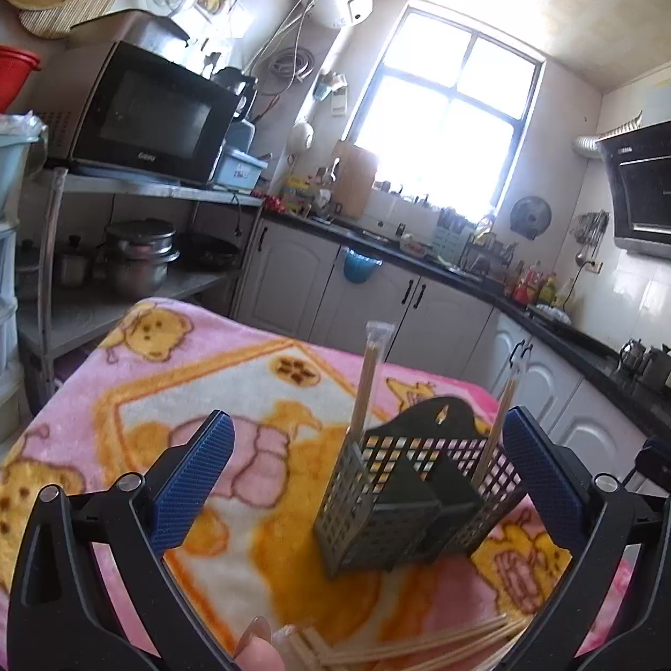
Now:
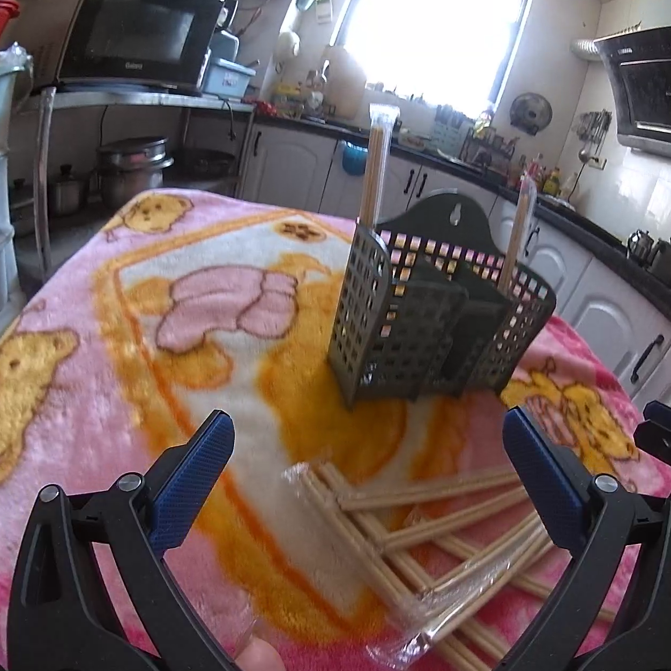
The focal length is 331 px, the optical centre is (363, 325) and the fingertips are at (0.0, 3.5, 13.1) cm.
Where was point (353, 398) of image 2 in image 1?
[335, 573]
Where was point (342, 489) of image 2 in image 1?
[321, 649]
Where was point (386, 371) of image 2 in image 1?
[365, 555]
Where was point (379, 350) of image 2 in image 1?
[360, 543]
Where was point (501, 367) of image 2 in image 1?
[474, 536]
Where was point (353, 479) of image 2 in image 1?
[331, 641]
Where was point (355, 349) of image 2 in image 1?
[338, 539]
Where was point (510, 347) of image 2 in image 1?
[482, 524]
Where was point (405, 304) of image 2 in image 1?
[385, 518]
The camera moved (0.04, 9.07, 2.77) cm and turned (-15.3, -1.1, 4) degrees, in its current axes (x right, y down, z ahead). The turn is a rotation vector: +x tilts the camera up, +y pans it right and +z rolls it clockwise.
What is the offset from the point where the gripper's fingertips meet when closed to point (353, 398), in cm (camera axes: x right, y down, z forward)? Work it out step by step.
Same point in image 1: (335, 573)
Lens distortion: too large to triangulate
Estimated depth ≈ 23.9 cm
Right of the camera = (x − centre x) × depth / focal length = (353 − 363) × 23.9 / 331 = -0.7 cm
Down from the camera = (y − centre y) × depth / focal length = (398 − 325) × 23.9 / 331 = 5.3 cm
Offset = (right, down, depth) − fingertips = (-0.7, 5.3, 23.9) − (0.0, 3.5, 13.1) = (-0.7, 1.8, 10.8) cm
Between the fingers? no
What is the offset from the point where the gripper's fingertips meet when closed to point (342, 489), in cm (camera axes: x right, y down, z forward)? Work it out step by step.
Same point in image 1: (321, 649)
Lens distortion: too large to triangulate
Estimated depth ≈ 18.2 cm
Right of the camera ≈ -1.3 cm
Down from the camera ≈ 10.0 cm
Offset = (right, down, depth) − fingertips = (-1.3, 10.0, 18.2) − (0.0, 3.5, 13.1) = (-1.3, 6.5, 5.1) cm
Between the fingers? no
